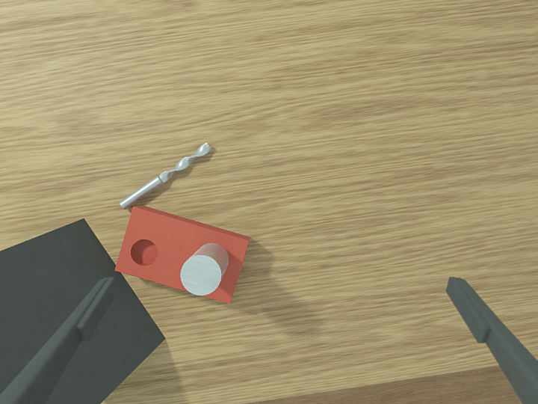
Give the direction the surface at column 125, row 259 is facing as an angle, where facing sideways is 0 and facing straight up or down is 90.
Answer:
Around 90 deg.
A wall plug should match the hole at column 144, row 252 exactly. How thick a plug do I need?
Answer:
Around 1.1 inches.
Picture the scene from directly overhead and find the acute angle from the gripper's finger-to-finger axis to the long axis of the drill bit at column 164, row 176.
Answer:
Around 34 deg.
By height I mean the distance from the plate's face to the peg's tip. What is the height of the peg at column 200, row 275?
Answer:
Around 2.6 inches.
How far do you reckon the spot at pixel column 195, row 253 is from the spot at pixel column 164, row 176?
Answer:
Around 4.4 inches.
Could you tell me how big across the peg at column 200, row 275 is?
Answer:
Around 1.3 inches.
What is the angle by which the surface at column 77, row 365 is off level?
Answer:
Around 63 deg.
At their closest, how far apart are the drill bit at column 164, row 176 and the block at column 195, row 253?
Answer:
Around 0.2 inches.
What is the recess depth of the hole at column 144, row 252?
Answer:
Around 0.4 inches.
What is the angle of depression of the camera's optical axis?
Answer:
Around 88 deg.
